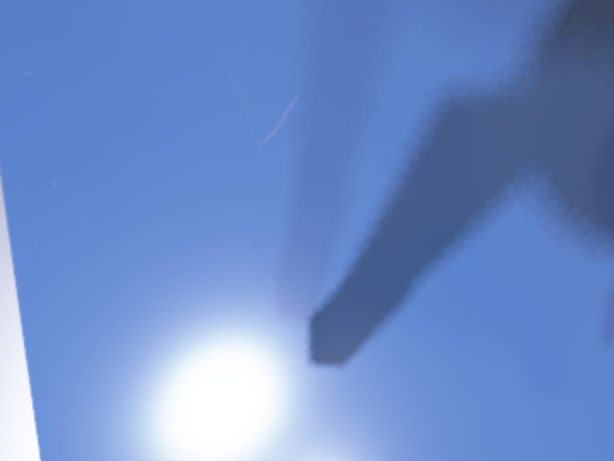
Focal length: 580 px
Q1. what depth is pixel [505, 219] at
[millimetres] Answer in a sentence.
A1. From the viewpoint of this photo, pixel [505, 219] is 136 millimeters away.

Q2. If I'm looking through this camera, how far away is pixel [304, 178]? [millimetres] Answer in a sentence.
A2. The distance from the camera to pixel [304, 178] comes out to 143 millimeters.

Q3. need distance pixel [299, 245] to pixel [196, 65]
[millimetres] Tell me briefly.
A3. Straight-line distance, pixel [299, 245] to pixel [196, 65]: 49 millimeters.

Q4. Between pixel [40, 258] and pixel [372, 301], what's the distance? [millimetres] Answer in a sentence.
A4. The real-world distance between pixel [40, 258] and pixel [372, 301] is approximately 87 millimeters.

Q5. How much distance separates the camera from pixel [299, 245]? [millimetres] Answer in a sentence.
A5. Along the camera's viewing axis, pixel [299, 245] is 146 millimeters out.

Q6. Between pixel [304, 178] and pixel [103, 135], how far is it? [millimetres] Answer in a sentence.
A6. From pixel [103, 135] to pixel [304, 178] it is 51 millimeters.

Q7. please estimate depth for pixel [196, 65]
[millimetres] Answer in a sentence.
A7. Pixel [196, 65] is at a depth of 144 millimeters.

